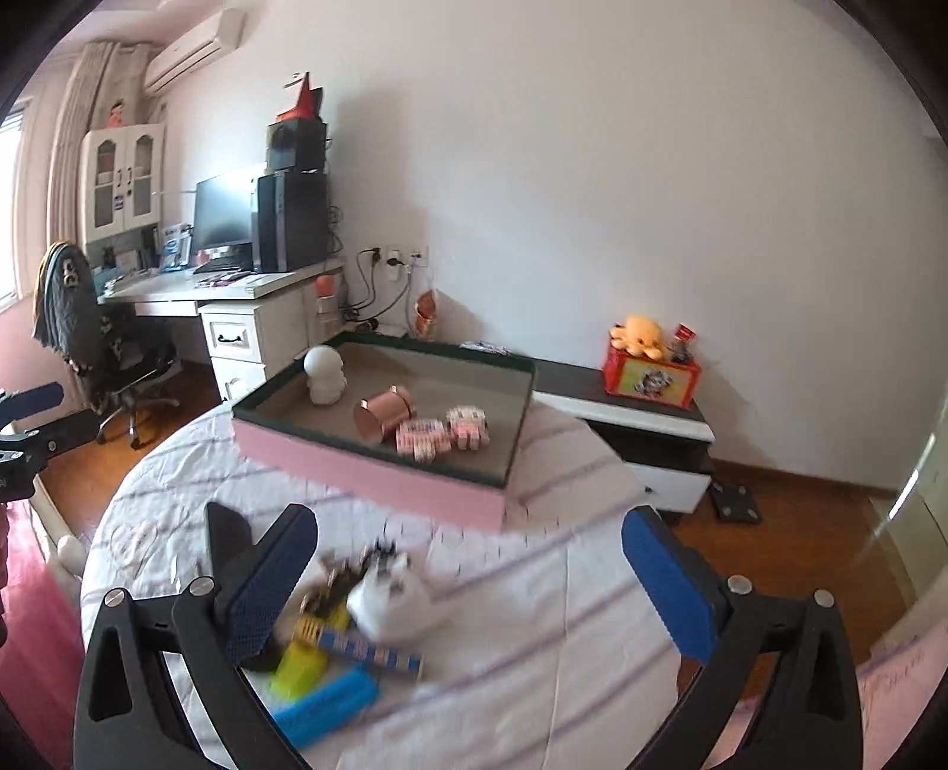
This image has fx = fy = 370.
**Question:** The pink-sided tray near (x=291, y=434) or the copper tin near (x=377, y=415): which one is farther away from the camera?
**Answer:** The copper tin.

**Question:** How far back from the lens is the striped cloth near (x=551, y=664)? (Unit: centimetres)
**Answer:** 18.4 centimetres.

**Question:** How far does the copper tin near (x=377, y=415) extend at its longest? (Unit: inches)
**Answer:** 2.6 inches.

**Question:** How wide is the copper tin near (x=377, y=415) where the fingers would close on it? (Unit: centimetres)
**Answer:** 3.8 centimetres.

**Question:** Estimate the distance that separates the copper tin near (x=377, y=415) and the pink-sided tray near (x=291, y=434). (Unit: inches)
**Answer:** 3.4 inches.

